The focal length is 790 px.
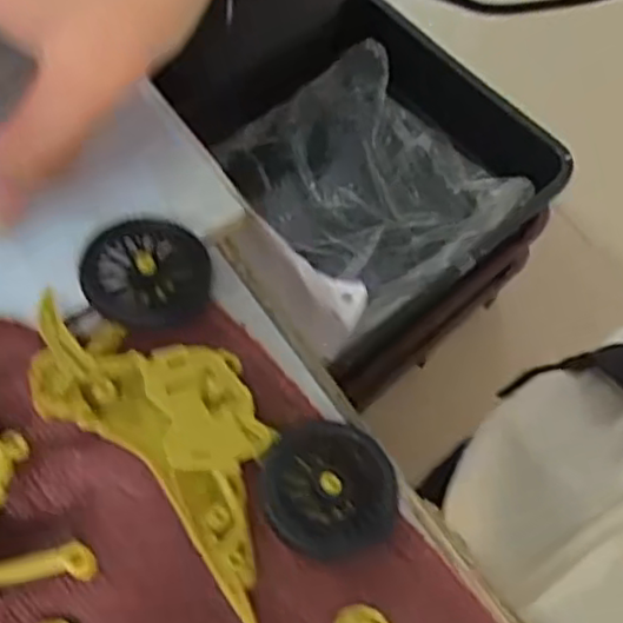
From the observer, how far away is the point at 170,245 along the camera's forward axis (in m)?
0.246

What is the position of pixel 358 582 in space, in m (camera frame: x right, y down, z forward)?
(0.013, 0.072, 0.204)

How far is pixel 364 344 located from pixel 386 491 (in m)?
0.588

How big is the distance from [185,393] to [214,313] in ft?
0.101

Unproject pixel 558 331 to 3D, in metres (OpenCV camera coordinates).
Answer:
(0.369, 0.034, 1.202)

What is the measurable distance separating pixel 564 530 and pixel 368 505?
165 mm

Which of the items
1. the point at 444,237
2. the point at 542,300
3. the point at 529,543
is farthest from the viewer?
the point at 542,300

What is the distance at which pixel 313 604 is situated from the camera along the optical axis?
0.201 meters

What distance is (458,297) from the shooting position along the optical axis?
2.983 ft

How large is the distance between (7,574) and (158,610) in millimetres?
40

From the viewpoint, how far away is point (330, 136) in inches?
40.08

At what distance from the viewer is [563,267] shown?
3.761ft

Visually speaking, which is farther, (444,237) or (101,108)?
(444,237)

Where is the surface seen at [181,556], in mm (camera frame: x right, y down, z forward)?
(-35, 66, 207)

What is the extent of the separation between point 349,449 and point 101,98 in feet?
0.374

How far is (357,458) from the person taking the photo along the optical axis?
218 mm

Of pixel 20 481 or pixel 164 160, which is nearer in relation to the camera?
pixel 20 481

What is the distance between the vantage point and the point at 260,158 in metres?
0.989

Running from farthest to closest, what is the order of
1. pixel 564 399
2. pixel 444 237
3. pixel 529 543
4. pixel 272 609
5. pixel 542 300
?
pixel 542 300
pixel 444 237
pixel 564 399
pixel 529 543
pixel 272 609

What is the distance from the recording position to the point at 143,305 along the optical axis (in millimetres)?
235

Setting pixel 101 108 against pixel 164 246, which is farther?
pixel 164 246

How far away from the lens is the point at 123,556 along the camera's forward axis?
20.7 cm

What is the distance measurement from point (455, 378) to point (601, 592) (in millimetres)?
869
